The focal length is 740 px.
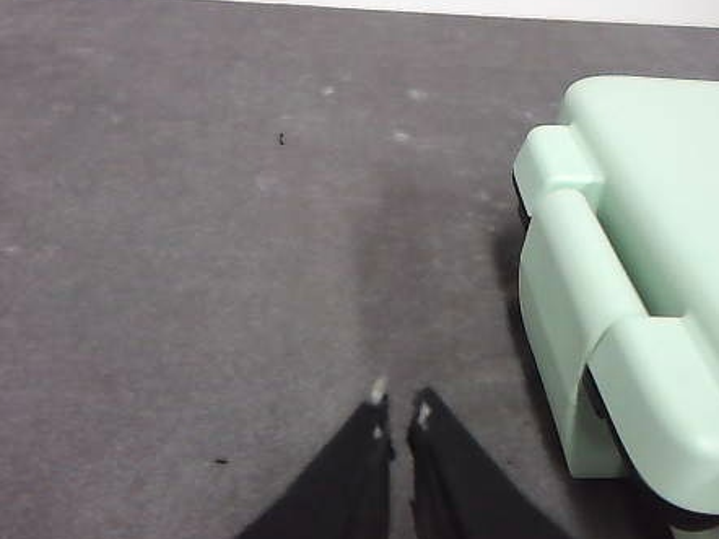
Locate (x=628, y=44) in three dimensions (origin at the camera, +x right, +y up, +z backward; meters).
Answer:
(0.243, 0.203, -0.648)

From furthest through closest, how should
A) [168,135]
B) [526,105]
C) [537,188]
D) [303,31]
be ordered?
[303,31], [526,105], [168,135], [537,188]

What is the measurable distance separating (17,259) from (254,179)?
127 mm

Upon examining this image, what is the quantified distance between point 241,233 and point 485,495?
29.6cm

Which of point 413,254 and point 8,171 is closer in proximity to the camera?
point 413,254

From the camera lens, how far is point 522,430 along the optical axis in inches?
10.75

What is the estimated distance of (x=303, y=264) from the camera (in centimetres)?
35.2

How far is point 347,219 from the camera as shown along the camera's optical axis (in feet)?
1.266

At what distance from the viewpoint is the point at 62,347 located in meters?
0.299

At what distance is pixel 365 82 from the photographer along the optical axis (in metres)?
0.539

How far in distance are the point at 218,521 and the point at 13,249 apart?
181 millimetres

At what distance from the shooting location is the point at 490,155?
0.455 metres

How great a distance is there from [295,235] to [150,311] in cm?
8.4

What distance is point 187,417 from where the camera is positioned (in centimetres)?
27.3

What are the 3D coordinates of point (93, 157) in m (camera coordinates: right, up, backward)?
(-0.149, 0.064, -0.425)

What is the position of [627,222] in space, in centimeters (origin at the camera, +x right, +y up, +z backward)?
(9.3, 1.6, -25.1)

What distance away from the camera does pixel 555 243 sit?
0.847 ft

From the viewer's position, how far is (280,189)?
40.7 cm

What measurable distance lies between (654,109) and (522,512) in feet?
0.857

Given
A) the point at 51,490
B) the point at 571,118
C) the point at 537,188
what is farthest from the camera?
the point at 571,118

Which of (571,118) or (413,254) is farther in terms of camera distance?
(413,254)

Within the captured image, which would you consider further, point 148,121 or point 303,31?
point 303,31
